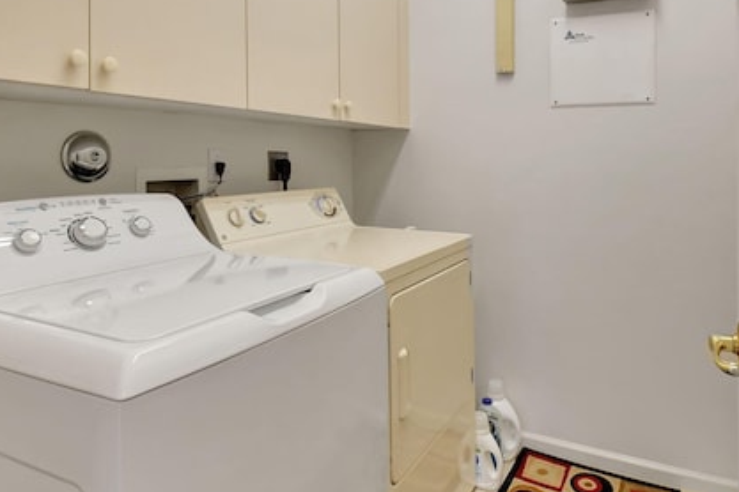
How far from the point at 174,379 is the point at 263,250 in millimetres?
851

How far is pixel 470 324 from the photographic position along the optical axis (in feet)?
5.89

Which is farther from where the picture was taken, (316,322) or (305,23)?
(305,23)

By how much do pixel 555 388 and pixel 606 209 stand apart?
0.77 meters

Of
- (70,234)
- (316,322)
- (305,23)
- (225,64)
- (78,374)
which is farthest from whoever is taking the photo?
(305,23)

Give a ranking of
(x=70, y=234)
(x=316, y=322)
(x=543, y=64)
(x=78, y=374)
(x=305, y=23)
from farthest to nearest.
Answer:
(x=543, y=64)
(x=305, y=23)
(x=70, y=234)
(x=316, y=322)
(x=78, y=374)

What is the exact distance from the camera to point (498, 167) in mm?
2026

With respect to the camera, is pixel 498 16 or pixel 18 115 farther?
pixel 498 16

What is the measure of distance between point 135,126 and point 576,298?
166 cm

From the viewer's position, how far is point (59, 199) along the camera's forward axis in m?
1.14

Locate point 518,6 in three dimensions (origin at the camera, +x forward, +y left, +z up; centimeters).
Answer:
(190, -61, 99)

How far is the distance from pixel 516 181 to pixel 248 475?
156 cm

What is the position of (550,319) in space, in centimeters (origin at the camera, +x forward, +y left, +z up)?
(199, -75, -30)

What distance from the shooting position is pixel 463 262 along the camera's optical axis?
1.71 m

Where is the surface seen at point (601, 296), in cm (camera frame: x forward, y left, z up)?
(187, -92, -20)

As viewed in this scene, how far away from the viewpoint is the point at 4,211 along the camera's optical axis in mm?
1054

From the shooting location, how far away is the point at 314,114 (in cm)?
165

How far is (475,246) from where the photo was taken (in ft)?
6.98

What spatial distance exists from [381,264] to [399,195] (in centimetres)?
106

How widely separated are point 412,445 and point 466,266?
0.63 meters

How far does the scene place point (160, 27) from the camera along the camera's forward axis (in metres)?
1.17

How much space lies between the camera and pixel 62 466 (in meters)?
0.69

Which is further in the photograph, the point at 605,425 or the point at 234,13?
the point at 605,425
